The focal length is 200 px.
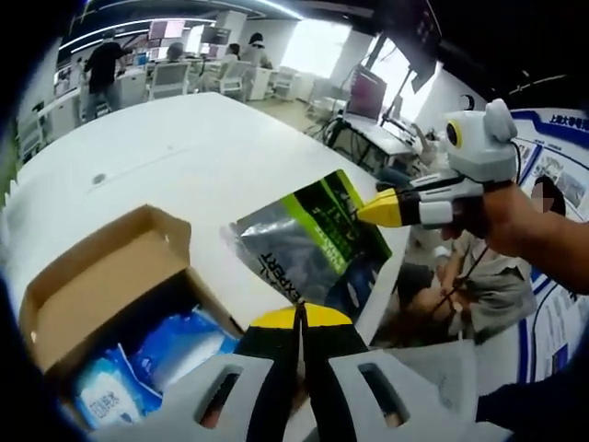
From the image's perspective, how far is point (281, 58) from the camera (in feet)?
11.944

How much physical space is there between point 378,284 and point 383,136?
2.179ft

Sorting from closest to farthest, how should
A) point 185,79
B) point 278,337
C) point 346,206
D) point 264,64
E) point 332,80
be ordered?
point 278,337
point 346,206
point 185,79
point 264,64
point 332,80

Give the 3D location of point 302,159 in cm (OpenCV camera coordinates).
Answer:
(0.2, -17.4, 54.9)

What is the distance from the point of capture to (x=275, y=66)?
11.854 feet

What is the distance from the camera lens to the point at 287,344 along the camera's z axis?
2.60 inches

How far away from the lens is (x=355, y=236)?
18.7 cm

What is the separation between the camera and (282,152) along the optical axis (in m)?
0.545

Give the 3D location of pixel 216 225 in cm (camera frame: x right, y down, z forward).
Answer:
(-14.1, 1.0, 30.0)

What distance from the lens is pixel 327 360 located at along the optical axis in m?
0.055

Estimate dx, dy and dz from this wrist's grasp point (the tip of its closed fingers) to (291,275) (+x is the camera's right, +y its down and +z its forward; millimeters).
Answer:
(-4, -13, 1)

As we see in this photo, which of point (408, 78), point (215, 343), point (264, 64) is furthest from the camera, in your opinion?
point (264, 64)

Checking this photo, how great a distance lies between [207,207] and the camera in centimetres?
31.8

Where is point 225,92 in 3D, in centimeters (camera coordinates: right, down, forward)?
(-112.5, -186.0, 224.7)

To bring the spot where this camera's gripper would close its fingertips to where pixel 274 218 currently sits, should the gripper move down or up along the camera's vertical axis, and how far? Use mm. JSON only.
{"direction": "up", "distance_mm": 51}

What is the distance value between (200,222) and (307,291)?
24.1 centimetres

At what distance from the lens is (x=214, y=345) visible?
14.2cm

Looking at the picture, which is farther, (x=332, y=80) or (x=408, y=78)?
(x=332, y=80)

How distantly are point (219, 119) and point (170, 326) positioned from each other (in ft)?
2.234

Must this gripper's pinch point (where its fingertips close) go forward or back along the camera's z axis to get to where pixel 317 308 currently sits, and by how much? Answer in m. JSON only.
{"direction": "back", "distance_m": 0.023}

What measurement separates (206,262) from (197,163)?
0.852ft

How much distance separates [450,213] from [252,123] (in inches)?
27.25

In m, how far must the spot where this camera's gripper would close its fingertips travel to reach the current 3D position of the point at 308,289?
0.010

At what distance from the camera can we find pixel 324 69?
12.198 ft

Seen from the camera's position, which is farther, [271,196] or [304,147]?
[304,147]

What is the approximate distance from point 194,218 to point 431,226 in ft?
1.091

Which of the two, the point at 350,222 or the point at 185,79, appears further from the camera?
the point at 185,79
